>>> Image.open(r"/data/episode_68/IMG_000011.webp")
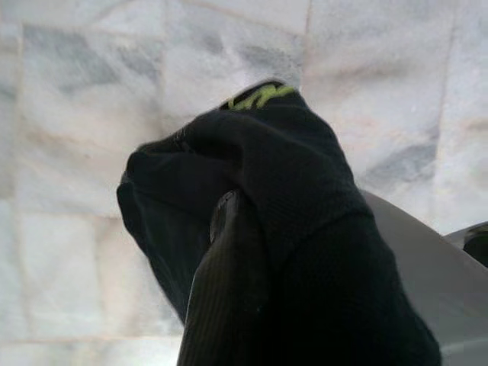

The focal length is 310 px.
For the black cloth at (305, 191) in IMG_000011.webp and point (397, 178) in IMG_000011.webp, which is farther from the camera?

point (397, 178) in IMG_000011.webp

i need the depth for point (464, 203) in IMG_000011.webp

around 68.9 cm

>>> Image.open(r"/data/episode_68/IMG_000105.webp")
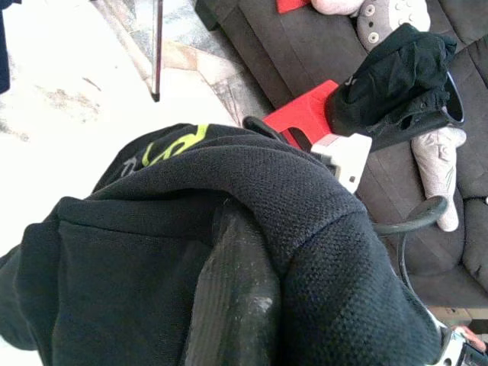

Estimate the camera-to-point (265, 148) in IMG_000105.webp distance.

around 8.1 cm

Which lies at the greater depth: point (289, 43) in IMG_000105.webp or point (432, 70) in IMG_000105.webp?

point (289, 43) in IMG_000105.webp

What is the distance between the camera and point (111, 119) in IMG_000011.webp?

around 58.3 cm

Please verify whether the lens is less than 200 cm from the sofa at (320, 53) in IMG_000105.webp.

yes

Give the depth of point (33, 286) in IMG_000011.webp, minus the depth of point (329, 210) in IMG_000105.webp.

50.8 cm

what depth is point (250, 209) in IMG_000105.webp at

around 6.9 cm

